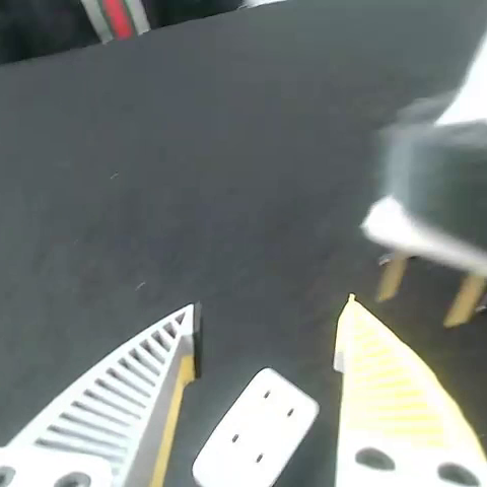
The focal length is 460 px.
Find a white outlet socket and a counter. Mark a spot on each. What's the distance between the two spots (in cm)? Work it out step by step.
White outlet socket: pixel (255, 435), depth ≈ 22.9 cm
Counter: pixel (61, 203), depth ≈ 37.7 cm
Difference across the image ≈ 19.9 cm
Depth difference = 37.7 − 22.9 = 14.8 cm
Distance = √(difference across the image² + depth difference²) = √(19.9² + 14.8²) = 24.8 cm
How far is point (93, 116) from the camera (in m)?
0.46
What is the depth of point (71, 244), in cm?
34.3
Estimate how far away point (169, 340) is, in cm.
11.5
